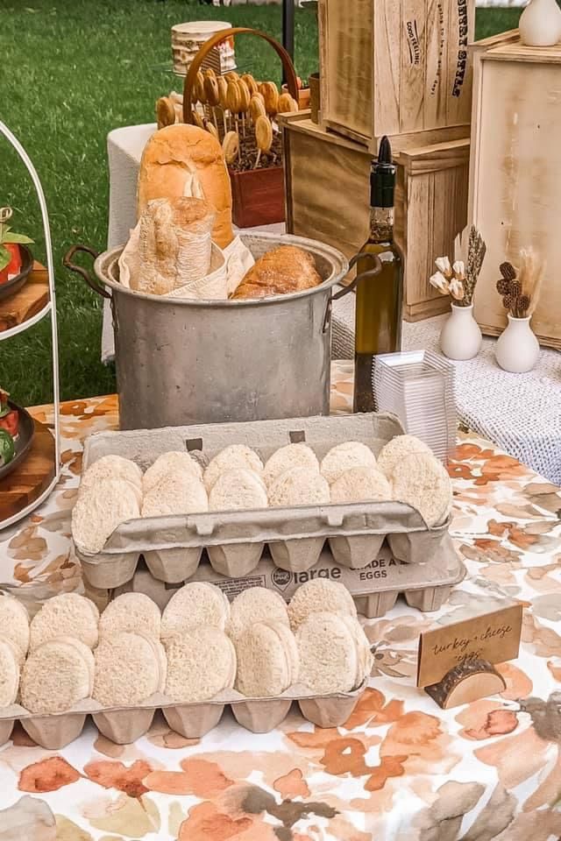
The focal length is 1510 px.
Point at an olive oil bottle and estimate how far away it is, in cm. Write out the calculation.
Position in the image: (378, 287)
Edges: (367, 411), (386, 137)
Span in pixels = √((386 − 367)² + (411 − 137)²) = 275 px
True span ≈ 28.5 cm
Depth = focal length × true span ÷ span in pixels = 1510 × 28.5 ÷ 275 = 156.5 cm
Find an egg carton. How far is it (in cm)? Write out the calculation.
Position in the image: (255, 526)
Edges: (76, 550), (447, 521)
Span in pixels = √((447 − 76)² + (550 − 521)²) = 372 px
True span ≈ 31.0 cm
Depth = focal length × true span ÷ span in pixels = 1510 × 31.0 ÷ 372 = 125.8 cm
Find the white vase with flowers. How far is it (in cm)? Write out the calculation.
Position in the image: (462, 300)
Edges: (458, 359), (472, 226)
Span in pixels = √((472 − 458)² + (359 − 226)²) = 134 px
True span ≈ 16.0 cm
Depth = focal length × true span ÷ span in pixels = 1510 × 16.0 ÷ 134 = 180.3 cm
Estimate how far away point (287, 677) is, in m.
1.168
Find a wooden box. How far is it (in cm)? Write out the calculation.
Position in the image: (347, 201)
Edges: (284, 147), (452, 240)
Span in pixels = √((452 − 284)² + (240 − 147)²) = 192 px
True span ≈ 24.9 cm
Depth = focal length × true span ÷ span in pixels = 1510 × 24.9 ÷ 192 = 195.8 cm
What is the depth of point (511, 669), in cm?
126.3
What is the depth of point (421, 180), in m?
1.876
